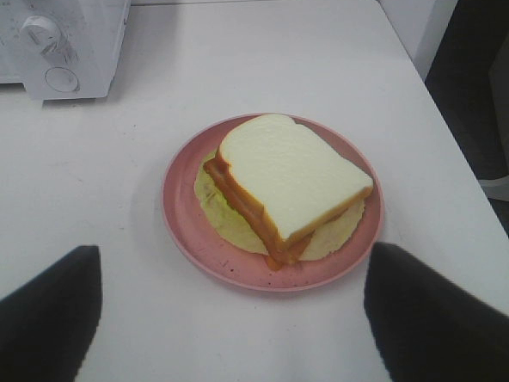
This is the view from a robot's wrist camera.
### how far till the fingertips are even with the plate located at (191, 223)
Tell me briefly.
26.4 cm along the approach axis.

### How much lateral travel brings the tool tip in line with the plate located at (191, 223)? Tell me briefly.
Maybe 3.6 cm left.

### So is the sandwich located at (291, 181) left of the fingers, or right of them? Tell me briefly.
Easy: right.

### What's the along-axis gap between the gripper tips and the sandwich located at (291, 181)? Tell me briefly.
Approx. 25.4 cm.

